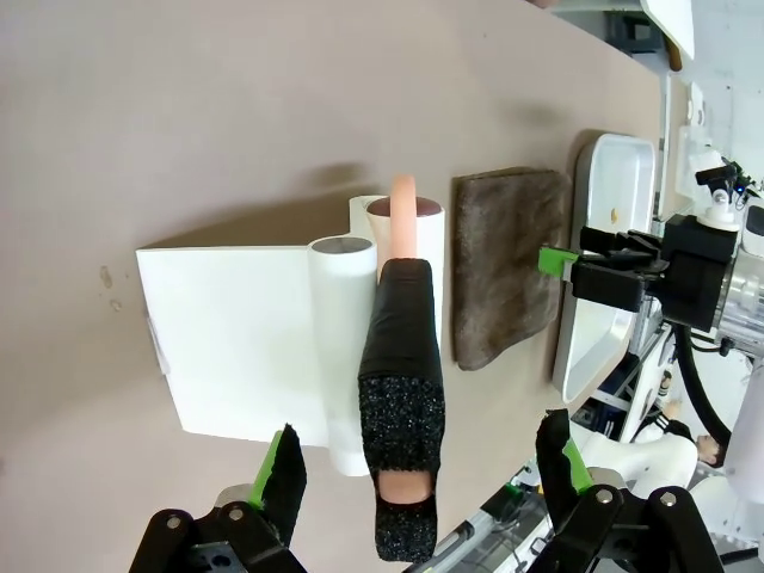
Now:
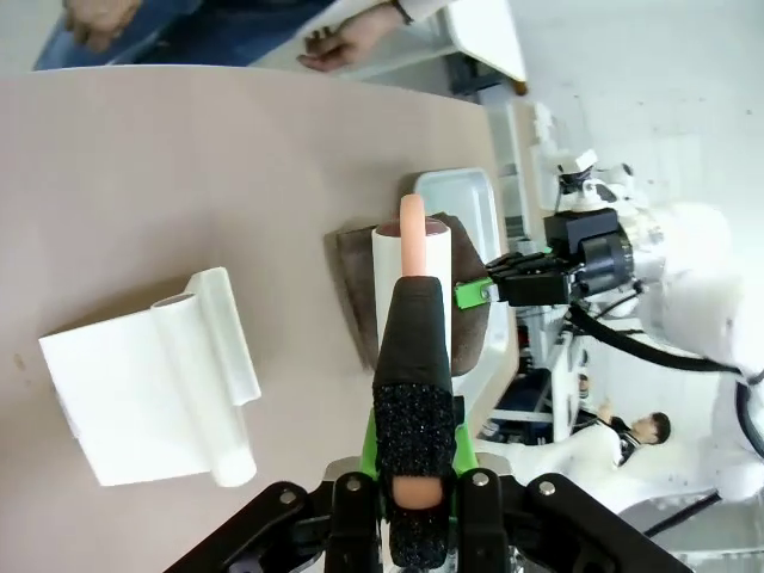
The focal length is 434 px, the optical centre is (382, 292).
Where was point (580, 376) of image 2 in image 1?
[665, 373]
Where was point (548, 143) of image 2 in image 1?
[697, 128]
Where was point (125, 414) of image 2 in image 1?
[236, 363]
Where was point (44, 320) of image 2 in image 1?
[147, 232]
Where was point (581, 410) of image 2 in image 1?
[654, 405]
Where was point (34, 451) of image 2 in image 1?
[107, 384]
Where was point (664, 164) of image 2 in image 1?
out of view
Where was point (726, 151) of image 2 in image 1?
out of view
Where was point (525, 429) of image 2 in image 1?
[598, 408]
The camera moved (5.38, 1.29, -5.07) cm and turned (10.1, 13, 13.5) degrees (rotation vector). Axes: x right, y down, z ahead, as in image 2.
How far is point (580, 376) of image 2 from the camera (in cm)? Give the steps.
In image 1: (665, 373)
Lens distortion: too large to triangulate
Depth ≈ 245.9 cm
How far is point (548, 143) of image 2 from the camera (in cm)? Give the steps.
In image 1: (697, 128)
Lens distortion: too large to triangulate
Depth ≈ 203.6 cm
